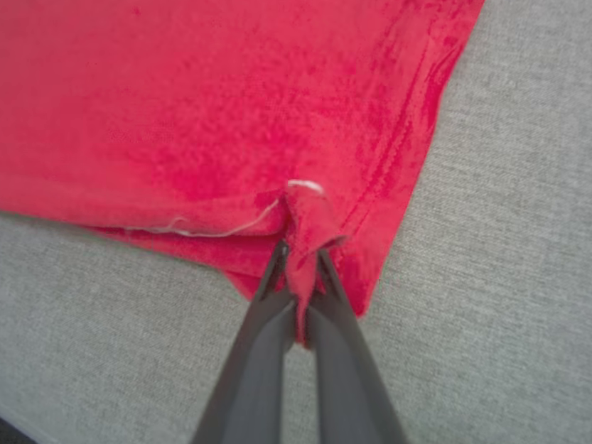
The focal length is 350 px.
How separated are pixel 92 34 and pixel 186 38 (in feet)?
0.19

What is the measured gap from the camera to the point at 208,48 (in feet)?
0.54

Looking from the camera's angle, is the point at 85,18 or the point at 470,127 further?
the point at 85,18

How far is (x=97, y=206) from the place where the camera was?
0.15m

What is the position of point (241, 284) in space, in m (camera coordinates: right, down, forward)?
(-0.022, 0.025, 0.139)

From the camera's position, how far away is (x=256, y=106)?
0.15 meters

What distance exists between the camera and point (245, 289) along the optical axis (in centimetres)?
13.8

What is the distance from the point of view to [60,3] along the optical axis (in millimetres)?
192

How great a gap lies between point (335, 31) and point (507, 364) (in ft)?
0.49

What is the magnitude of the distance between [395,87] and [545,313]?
0.10 m

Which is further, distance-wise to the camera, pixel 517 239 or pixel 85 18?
pixel 85 18

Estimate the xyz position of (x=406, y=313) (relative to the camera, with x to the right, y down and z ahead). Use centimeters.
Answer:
(4.0, 3.3, 12.8)

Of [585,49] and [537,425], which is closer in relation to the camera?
[537,425]

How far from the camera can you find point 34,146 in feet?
0.56

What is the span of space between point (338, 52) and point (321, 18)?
0.02 meters

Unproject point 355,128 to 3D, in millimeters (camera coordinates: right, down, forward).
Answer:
(24, -38, 143)

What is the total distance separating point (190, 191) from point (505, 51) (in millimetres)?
148

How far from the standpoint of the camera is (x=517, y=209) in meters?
0.13

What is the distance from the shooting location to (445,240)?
13.2cm

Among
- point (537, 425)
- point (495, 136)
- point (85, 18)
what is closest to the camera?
point (537, 425)

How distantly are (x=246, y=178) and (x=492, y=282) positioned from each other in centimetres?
10.0

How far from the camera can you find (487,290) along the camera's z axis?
12.6cm

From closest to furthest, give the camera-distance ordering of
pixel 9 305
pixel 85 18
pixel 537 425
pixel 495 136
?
pixel 537 425
pixel 495 136
pixel 9 305
pixel 85 18
